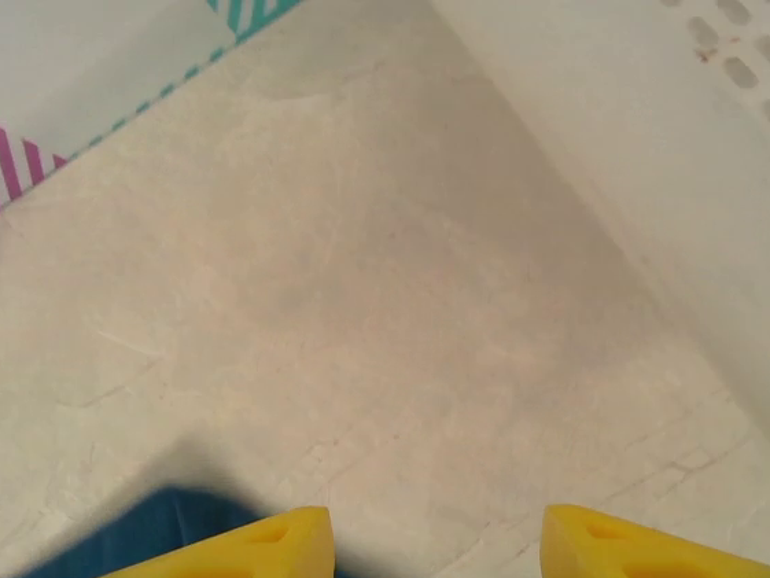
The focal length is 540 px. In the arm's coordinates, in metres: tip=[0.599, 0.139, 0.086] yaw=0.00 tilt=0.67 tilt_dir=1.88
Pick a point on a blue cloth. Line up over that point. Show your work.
Blue cloth: at (175, 518)
Where the gripper would land: (485, 491)
Gap right in the picture ≈ -0.102 m
Gap up in the picture ≈ -0.011 m
Picture right, in the arm's axes = (cos(yaw), sin(yaw)) = (cos(0.00), sin(0.00)) = (1.000, 0.000)
Picture up, in the arm's axes = (-sin(yaw), cos(yaw)) = (0.000, 1.000)
Move = gap right · picture right + gap up · picture up = -0.102 · (1.000, 0.000) + (-0.011) · (0.000, 1.000) = (-0.102, -0.011) m
Target = tip + move = (0.599, 0.139) + (-0.102, -0.011) = (0.497, 0.128) m
Length of the move = √((-0.102)² + (-0.011)²) = 0.103 m
Lined up to begin with (within 0.02 m)? 0.103 ≥ 0.02, so no
